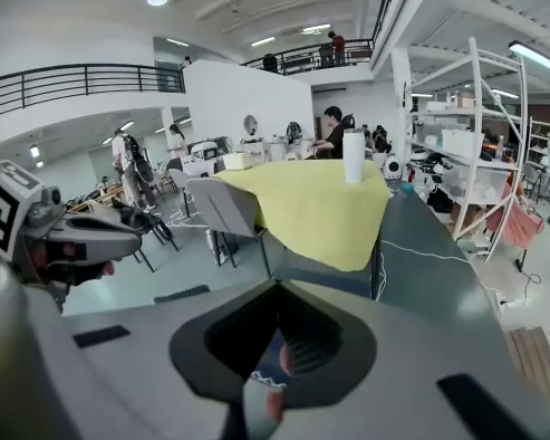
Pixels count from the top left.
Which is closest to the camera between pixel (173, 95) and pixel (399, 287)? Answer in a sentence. Weighing pixel (173, 95) against pixel (399, 287) for camera distance, the nearer is pixel (399, 287).
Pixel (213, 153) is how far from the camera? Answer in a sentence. The distance from the camera to pixel (213, 153) is 2.26 metres.
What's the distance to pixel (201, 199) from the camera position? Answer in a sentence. The distance between the lens and pixel (201, 199) is 0.95 metres.
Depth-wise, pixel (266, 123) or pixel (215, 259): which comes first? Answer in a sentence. Of pixel (266, 123) and pixel (215, 259), the camera is closer to pixel (215, 259).
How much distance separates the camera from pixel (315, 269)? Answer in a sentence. The distance from the camera to pixel (315, 269) comes out to 1.25 metres.
